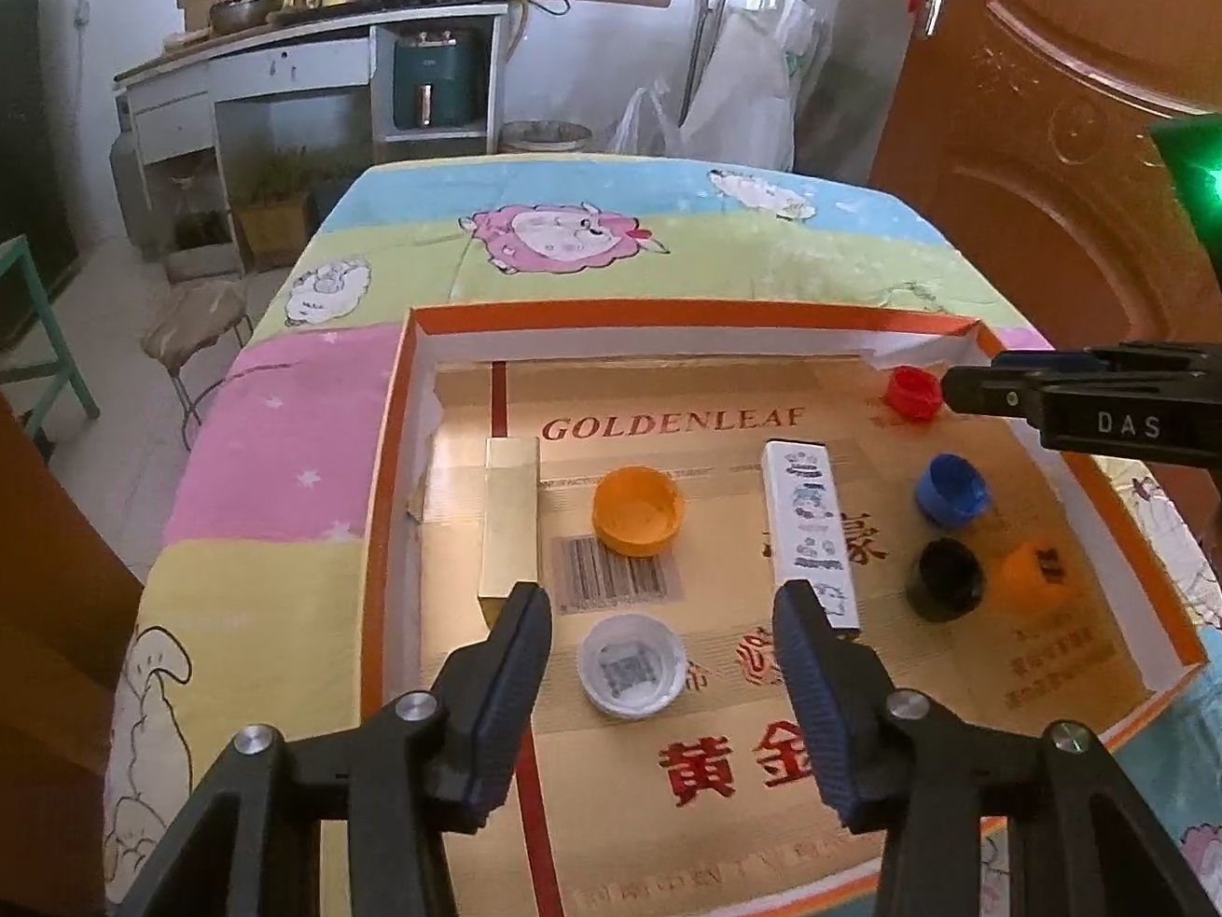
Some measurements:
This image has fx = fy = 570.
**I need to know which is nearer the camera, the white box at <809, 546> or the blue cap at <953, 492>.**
the white box

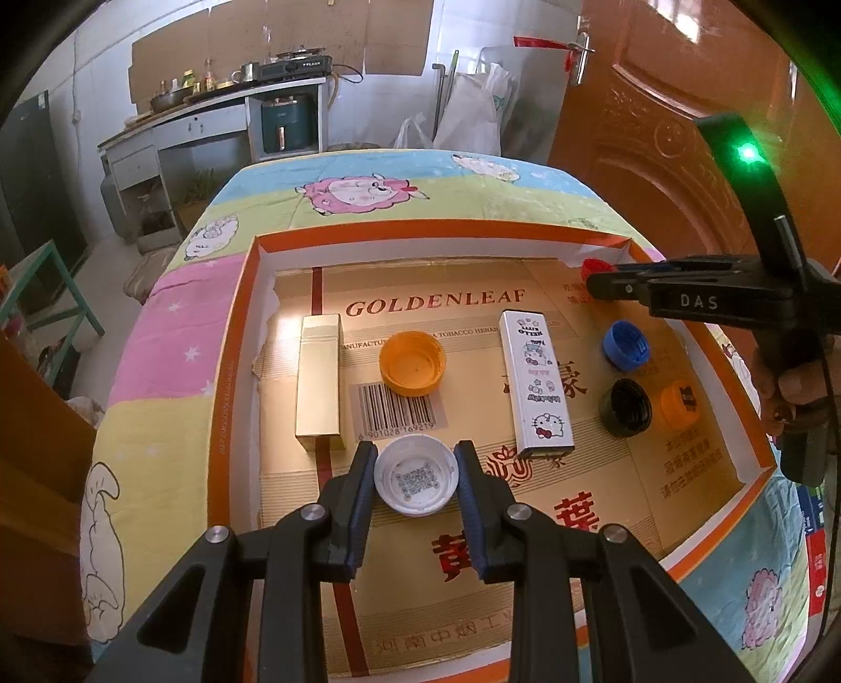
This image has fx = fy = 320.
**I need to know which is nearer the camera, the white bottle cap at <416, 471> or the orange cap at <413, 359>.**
the white bottle cap

